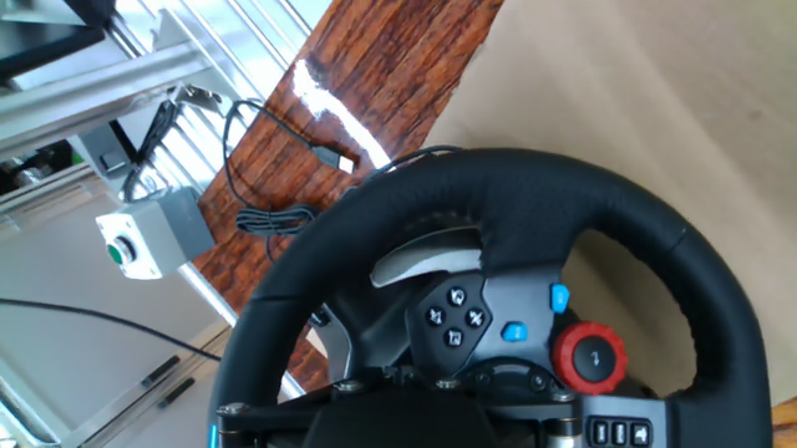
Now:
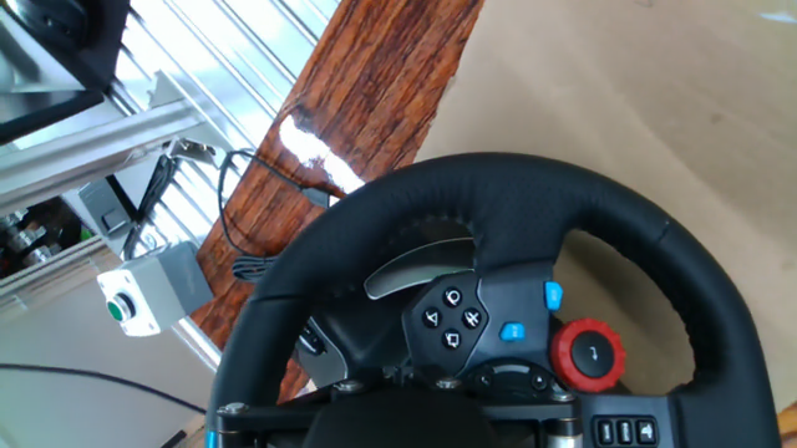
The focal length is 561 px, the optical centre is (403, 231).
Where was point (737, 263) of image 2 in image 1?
[755, 261]
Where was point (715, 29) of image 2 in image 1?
[767, 22]
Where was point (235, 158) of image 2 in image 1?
[242, 108]
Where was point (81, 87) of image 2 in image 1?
[80, 22]
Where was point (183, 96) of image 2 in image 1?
[189, 38]
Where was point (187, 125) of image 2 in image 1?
[192, 70]
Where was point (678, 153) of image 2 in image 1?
[709, 147]
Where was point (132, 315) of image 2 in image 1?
[133, 259]
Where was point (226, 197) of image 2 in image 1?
[230, 146]
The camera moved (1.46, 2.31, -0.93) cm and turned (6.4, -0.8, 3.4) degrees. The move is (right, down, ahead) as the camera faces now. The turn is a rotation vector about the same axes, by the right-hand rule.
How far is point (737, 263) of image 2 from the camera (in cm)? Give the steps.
Same point in image 1: (755, 261)
Lens distortion: small
Corrected for the turn = (755, 261) rotated by (-6.4, 0.8, -3.4) degrees = (773, 303)
Shift in y = 303 − 263 = 40 px
Pixels from centre = 303 − 231 = 72 px
Depth = (focal length × move down − pixels from centre × move ahead) ÷ shift = (561 × 2.31 − 72 × (-0.93)) ÷ 40 = (1295.91 − (-66.96)) ÷ 40 = 1362.87 ÷ 40 = 34.1 cm
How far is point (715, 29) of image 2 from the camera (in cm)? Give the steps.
Same point in image 1: (767, 22)
Lens distortion: small
Corrected for the turn = (767, 22) rotated by (-6.4, 0.8, -3.4) degrees = (754, 69)
Shift in y = 69 − 29 = 40 px
Pixels from centre = 69 − 231 = -162 px
Depth = (focal length × move down − pixels from centre × move ahead) ÷ shift = (561 × 2.31 − (-162) × (-0.93)) ÷ 40 = (1295.91 − 150.66) ÷ 40 = 1145.25 ÷ 40 = 28.6 cm
